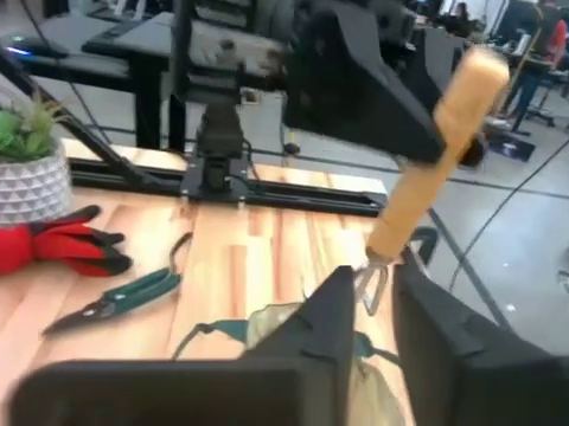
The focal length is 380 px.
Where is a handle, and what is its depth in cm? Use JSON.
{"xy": [481, 75], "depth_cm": 13.0}
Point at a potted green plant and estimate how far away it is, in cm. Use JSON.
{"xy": [16, 170], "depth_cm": 50.5}
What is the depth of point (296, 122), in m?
0.181
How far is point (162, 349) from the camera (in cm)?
47.2
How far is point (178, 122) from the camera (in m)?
1.321
